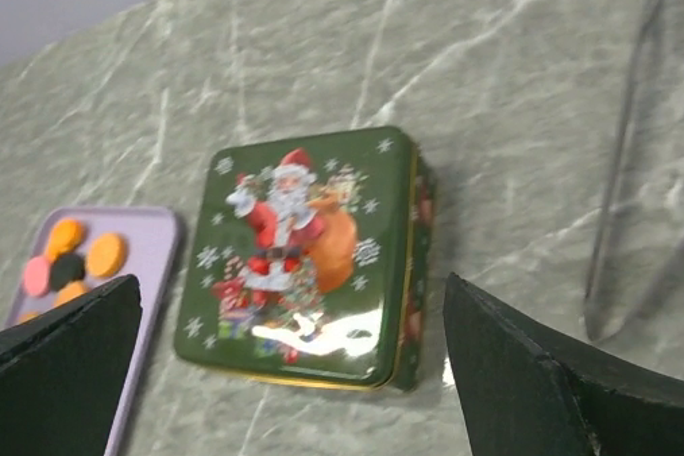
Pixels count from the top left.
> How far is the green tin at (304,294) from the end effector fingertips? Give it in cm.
19.7 cm.
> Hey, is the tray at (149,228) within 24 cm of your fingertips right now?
no
